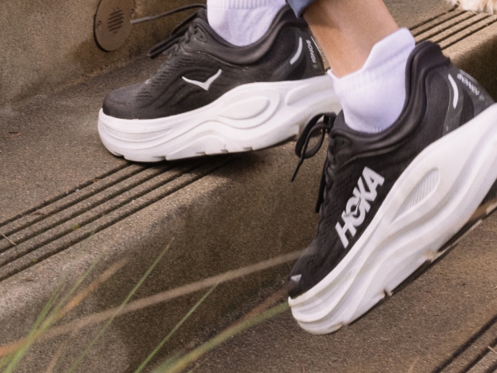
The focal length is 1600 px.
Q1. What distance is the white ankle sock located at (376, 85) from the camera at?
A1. 132.0 centimeters

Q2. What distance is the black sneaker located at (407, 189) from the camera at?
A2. 131.2 centimeters

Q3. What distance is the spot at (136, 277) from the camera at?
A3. 143.3 centimeters

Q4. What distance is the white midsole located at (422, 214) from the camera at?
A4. 130.7 centimeters

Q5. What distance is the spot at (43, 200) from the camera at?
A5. 148.5 centimeters

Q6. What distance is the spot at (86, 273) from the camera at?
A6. 135.2 centimeters

